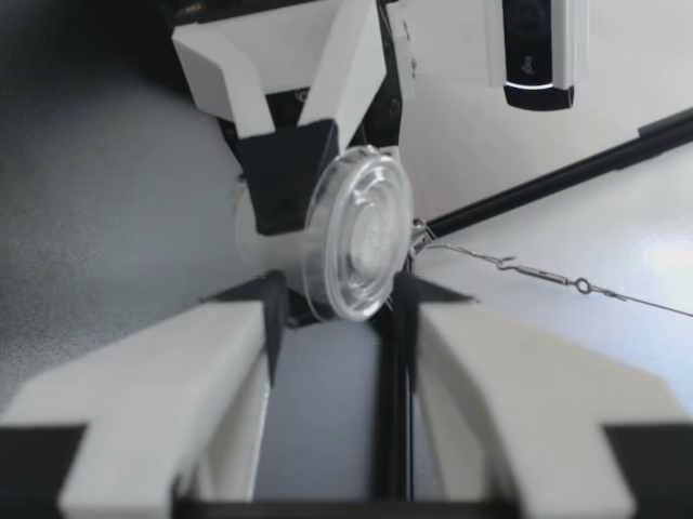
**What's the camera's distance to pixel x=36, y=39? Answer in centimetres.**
It's 39.3 centimetres away.

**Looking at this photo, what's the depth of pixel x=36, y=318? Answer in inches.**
Somewhere near 12.7 inches.

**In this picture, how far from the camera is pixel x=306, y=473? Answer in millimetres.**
It's 487 millimetres away.

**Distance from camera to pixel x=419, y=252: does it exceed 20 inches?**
yes

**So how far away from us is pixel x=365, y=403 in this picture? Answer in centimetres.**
61.2 centimetres, roughly.

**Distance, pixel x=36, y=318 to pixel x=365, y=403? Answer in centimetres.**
Close to 34.5 centimetres.

